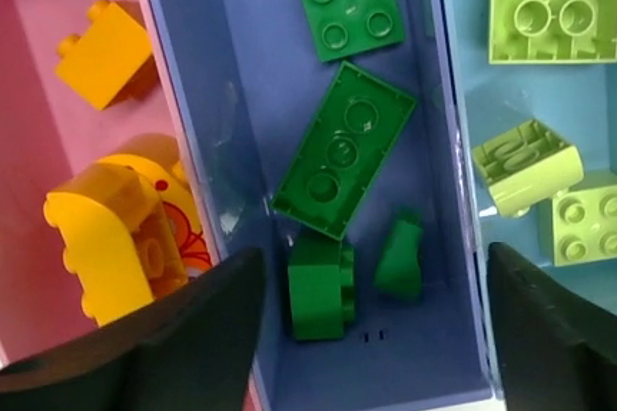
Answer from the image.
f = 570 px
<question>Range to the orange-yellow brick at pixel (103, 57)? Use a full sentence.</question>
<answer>Relative to the camera, the orange-yellow brick at pixel (103, 57) sits at a depth of 0.182 metres.</answer>
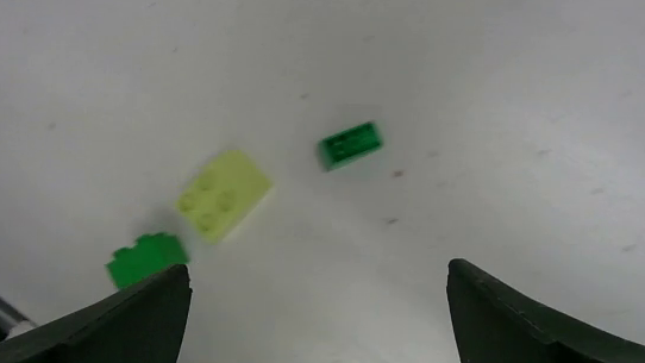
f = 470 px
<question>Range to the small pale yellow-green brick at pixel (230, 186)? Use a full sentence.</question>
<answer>Relative to the camera, the small pale yellow-green brick at pixel (230, 186) sits at a depth of 0.260 metres.</answer>
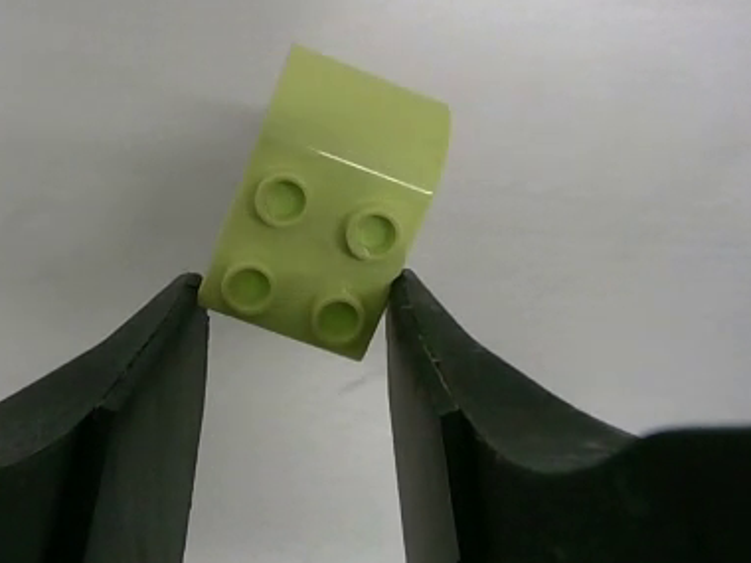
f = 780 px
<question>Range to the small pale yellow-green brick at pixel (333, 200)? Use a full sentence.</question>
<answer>Relative to the camera, the small pale yellow-green brick at pixel (333, 200) sits at a depth of 0.129 metres.</answer>
